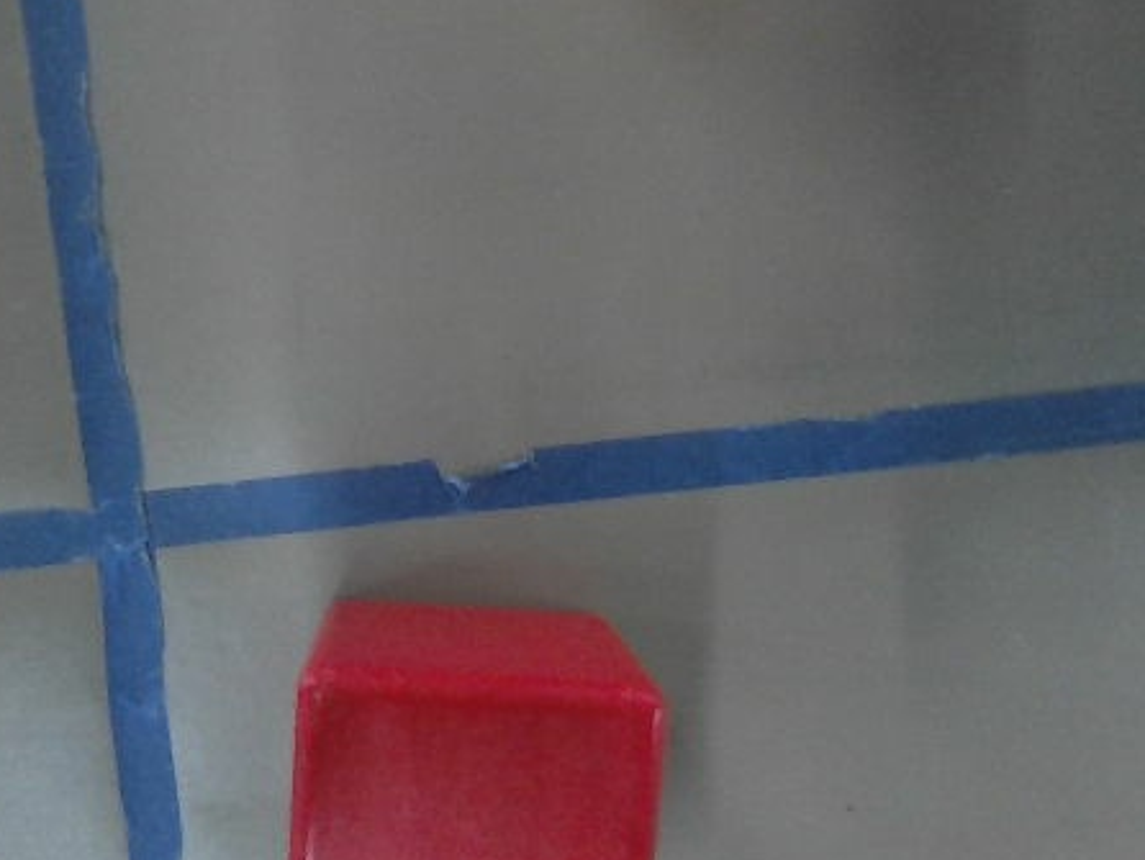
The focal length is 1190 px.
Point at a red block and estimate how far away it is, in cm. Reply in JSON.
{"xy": [476, 797], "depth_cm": 15.9}
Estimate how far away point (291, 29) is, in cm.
19.3
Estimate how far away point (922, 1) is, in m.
0.192
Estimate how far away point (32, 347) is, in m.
0.199
